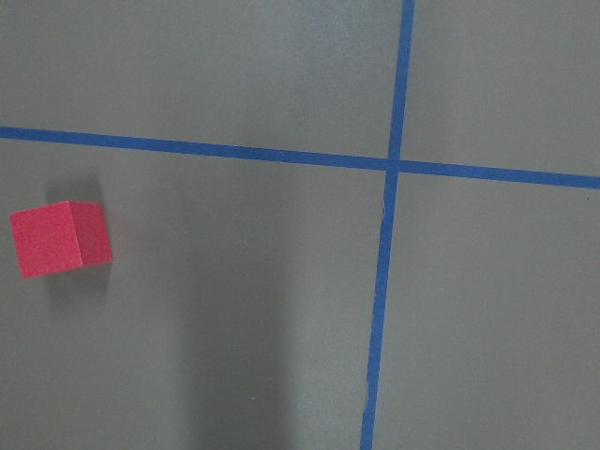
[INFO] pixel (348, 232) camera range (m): 0.36
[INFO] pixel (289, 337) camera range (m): 0.37
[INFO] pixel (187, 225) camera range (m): 0.37
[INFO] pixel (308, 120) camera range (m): 0.37
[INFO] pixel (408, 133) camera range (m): 0.36
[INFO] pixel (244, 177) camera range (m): 0.37
